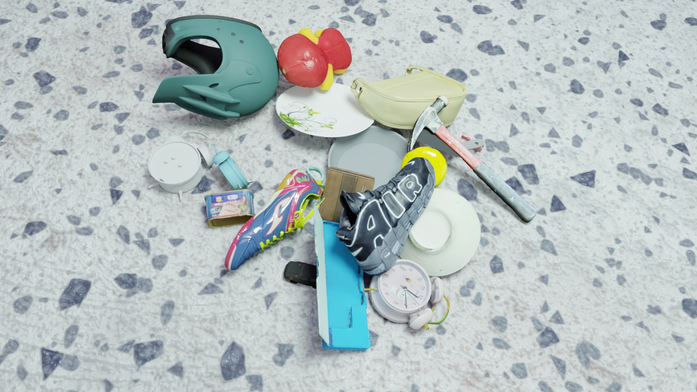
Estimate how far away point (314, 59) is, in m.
1.097
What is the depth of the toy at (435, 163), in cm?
102.9
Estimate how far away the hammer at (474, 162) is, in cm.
106.6
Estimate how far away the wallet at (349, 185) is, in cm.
102.2
